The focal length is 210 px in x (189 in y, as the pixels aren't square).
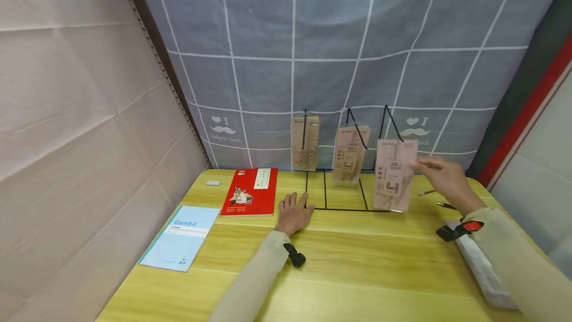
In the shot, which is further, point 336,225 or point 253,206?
point 253,206

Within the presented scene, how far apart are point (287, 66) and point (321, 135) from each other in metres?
0.307

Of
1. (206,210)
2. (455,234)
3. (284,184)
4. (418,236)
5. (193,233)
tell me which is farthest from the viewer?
(284,184)

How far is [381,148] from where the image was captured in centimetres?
49.7

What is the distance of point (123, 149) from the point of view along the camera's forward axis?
0.504 m

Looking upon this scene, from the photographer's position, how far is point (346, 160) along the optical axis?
0.609 meters

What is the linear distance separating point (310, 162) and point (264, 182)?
189 millimetres

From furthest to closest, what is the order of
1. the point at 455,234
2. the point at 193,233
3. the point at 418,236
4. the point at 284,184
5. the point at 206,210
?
the point at 284,184 → the point at 206,210 → the point at 193,233 → the point at 418,236 → the point at 455,234

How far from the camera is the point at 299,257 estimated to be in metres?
0.499

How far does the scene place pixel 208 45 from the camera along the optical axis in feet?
1.743

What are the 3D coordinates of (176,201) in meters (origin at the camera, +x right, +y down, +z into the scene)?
(-0.393, 0.160, 0.739)

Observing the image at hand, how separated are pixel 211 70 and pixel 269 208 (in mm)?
476

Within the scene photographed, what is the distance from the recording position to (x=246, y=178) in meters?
0.785

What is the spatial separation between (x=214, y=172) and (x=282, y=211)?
379mm

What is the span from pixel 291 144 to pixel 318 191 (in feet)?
0.644

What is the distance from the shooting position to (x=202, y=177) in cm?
83.0

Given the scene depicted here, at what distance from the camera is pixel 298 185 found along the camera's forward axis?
2.406 ft

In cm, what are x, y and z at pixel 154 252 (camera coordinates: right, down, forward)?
(-36.0, 27.7, 56.5)

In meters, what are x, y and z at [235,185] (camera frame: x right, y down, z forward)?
(-0.186, 0.101, 0.752)

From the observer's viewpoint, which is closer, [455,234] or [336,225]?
[455,234]

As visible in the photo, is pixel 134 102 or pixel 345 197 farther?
pixel 345 197

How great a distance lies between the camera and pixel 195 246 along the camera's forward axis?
0.572 meters

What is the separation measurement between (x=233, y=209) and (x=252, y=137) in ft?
0.875
